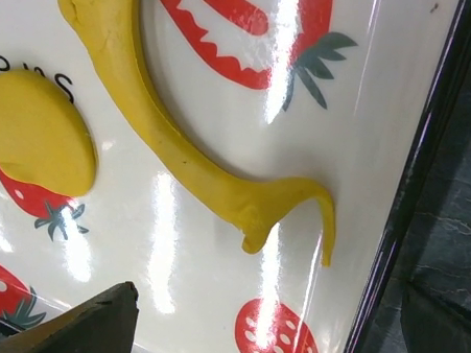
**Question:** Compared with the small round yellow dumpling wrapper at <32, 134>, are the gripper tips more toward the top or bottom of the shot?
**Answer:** The gripper tips are nearer the bottom of the shot than the small round yellow dumpling wrapper at <32, 134>.

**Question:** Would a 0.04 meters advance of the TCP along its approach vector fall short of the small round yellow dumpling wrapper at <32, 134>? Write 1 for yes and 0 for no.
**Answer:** 1

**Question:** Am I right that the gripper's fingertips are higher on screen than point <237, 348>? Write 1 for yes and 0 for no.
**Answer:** 1.

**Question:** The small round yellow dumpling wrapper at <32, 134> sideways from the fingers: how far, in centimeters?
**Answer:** It's 9.2 centimeters left.

